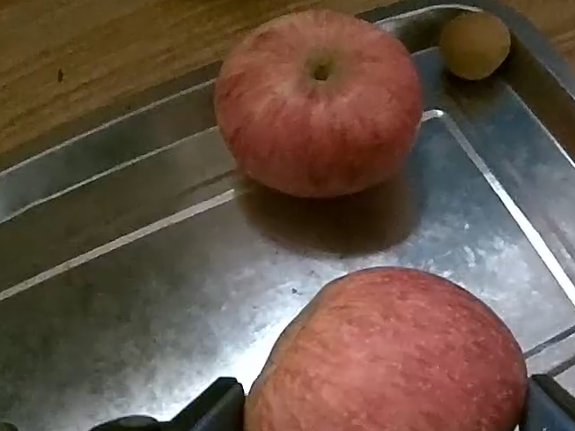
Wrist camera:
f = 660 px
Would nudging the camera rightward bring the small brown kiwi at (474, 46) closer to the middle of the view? yes
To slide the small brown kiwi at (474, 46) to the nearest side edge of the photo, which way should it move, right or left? right
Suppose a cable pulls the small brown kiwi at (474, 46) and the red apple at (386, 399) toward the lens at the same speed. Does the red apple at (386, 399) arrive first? yes
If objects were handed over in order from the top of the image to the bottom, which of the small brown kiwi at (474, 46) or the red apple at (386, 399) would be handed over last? the red apple
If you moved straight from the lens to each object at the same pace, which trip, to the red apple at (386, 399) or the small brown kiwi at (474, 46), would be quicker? the red apple
